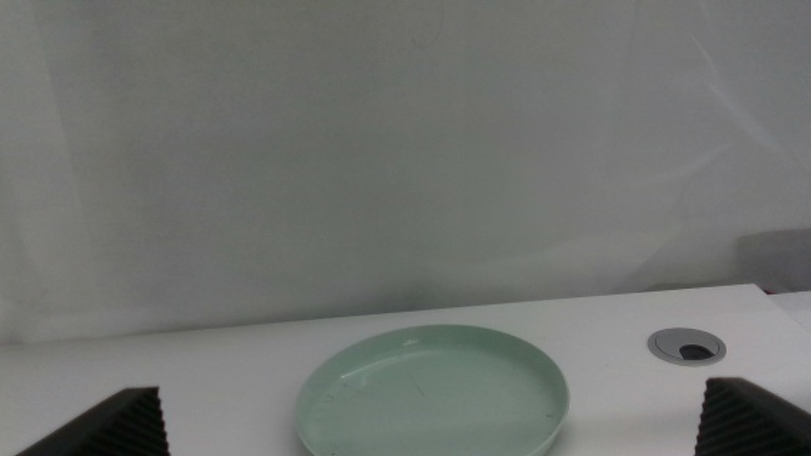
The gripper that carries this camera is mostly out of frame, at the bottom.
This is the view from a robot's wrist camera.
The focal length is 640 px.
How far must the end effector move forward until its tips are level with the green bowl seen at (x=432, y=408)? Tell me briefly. It's 287 mm.
